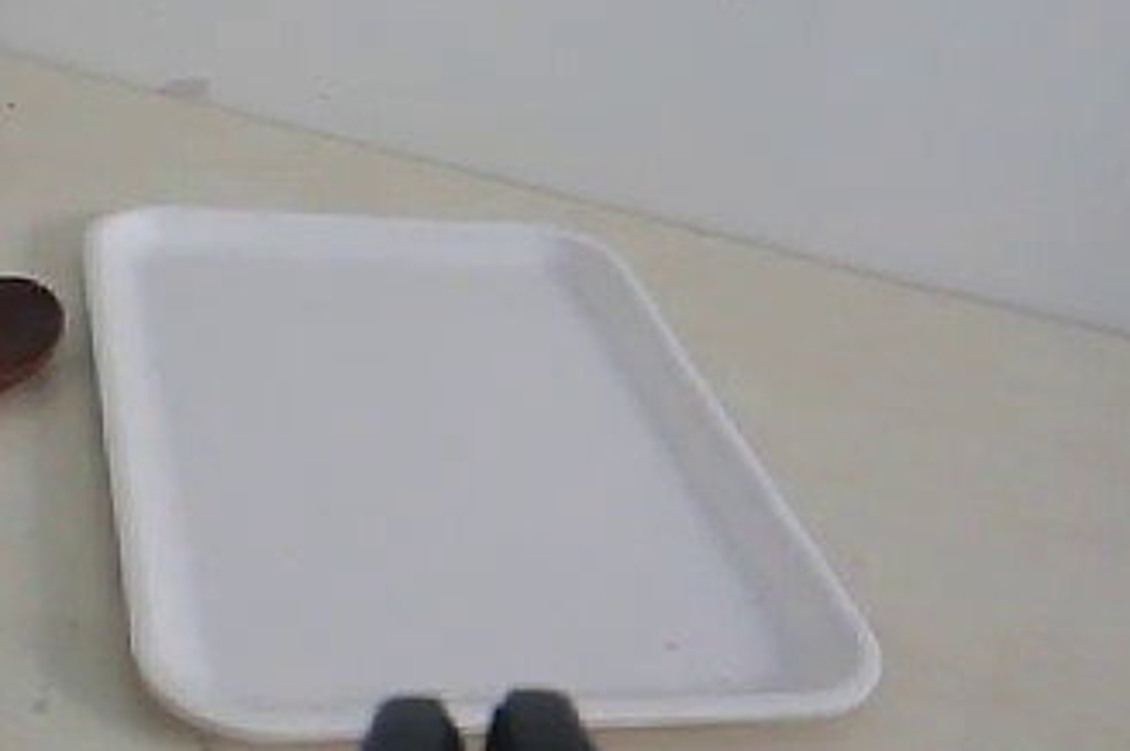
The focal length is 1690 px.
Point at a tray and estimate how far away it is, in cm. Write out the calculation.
Pixel: (422, 453)
Edges: (113, 478), (750, 452)
Span in pixels = sqrt((750 - 113)^2 + (478 - 452)^2) = 638 px
Real span ≈ 20.0 cm
Depth = focal length * real span / span in pixels = 1690 * 20.0 / 638 = 53.0 cm
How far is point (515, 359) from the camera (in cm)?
57.4
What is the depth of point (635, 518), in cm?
50.5
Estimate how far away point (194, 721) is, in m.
0.396
